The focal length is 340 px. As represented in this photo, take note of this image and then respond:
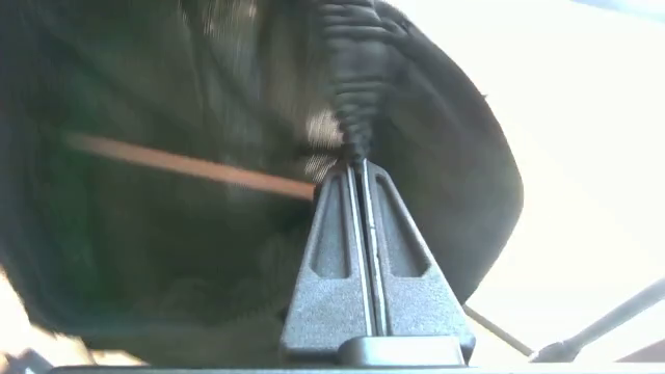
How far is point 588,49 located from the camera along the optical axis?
28.20 inches

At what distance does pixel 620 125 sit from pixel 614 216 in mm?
266

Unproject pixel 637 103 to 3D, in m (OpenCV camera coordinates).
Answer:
(0.660, -0.184, 0.716)

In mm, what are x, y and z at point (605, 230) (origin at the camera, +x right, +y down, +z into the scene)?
(753, 115, 913)

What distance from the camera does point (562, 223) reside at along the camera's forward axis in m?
0.985

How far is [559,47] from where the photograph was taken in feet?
2.450

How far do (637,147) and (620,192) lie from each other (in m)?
0.133

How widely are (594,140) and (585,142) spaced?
0.063 feet

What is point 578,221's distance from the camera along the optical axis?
3.114 feet

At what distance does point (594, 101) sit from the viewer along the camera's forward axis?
0.765 m

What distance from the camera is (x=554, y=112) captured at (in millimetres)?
831

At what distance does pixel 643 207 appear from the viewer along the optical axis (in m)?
0.823

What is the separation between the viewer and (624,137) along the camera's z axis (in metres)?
0.767

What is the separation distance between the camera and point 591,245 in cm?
96.4

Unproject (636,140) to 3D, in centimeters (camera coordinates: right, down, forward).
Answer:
(69.6, -10.9, 75.7)
